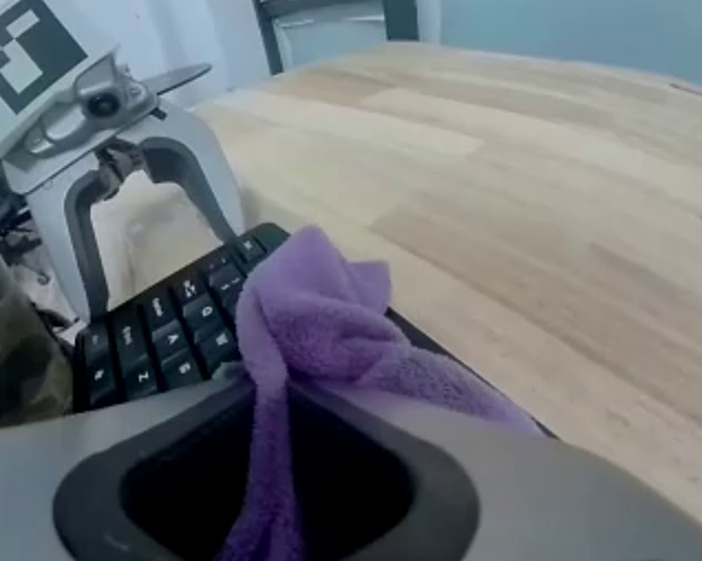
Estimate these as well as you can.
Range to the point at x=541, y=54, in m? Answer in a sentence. The range from the camera to the point at x=541, y=54 is 0.743 m.
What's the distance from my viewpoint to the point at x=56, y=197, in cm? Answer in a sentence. In this image, the depth of the point at x=56, y=197 is roughly 13.7 cm.
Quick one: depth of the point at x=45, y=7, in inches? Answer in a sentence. The distance between the lens and the point at x=45, y=7 is 3.5 in.
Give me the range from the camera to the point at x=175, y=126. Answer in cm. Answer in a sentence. The distance from the camera to the point at x=175, y=126 is 17.0 cm.
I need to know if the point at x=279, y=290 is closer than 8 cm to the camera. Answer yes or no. no
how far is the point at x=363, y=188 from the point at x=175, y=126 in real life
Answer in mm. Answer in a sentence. The point at x=175, y=126 and the point at x=363, y=188 sit about 141 mm from each other.
